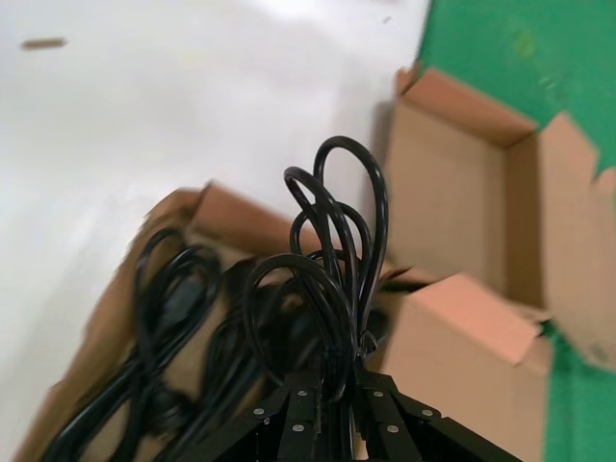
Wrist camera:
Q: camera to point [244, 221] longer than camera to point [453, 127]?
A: nope
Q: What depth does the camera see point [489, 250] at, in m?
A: 0.450 metres
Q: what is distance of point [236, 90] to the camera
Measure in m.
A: 0.397 metres
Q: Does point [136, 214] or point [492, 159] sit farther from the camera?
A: point [492, 159]
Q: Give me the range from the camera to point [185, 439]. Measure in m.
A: 0.263 metres
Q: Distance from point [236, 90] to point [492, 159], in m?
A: 0.338 metres
